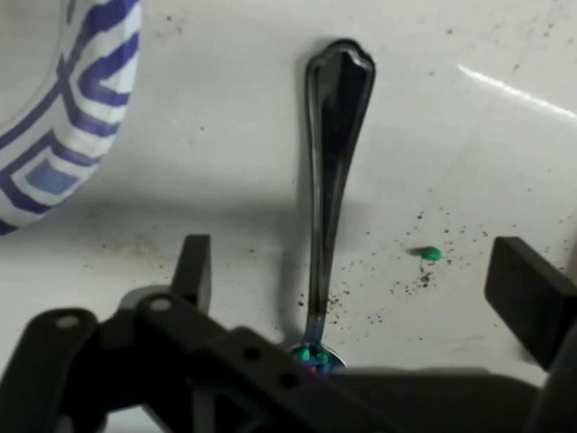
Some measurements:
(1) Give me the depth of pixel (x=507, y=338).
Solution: 236 millimeters
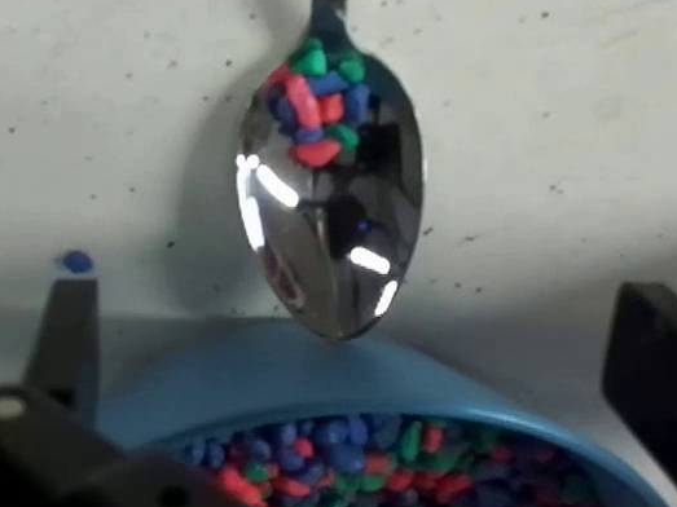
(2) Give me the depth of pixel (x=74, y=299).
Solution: 142 millimeters
